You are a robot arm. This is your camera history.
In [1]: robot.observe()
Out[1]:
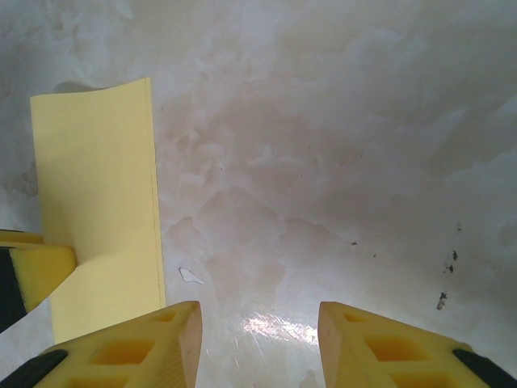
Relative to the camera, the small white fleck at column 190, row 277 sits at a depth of sixteen centimetres.
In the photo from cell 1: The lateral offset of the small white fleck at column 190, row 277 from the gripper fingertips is three centimetres to the left.
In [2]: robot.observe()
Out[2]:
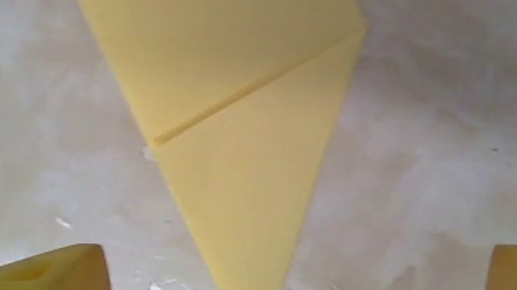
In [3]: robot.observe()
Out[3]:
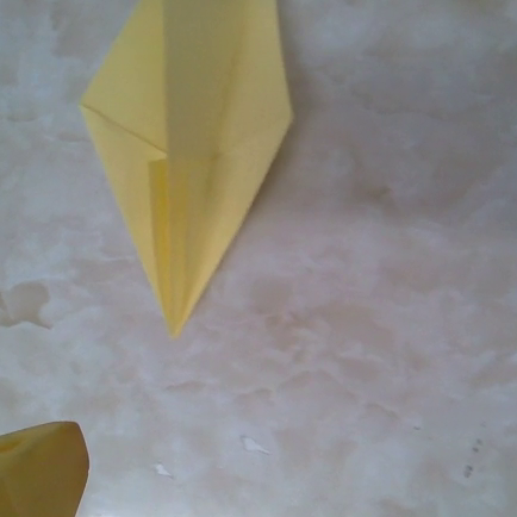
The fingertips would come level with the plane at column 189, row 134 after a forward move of nineteen centimetres.
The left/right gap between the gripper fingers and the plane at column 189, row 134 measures seven centimetres to the left.
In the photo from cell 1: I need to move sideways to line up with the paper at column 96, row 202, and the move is ten centimetres to the left.
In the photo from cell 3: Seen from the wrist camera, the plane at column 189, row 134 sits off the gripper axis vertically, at three centimetres up.
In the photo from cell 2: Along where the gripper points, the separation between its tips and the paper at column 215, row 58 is thirteen centimetres.
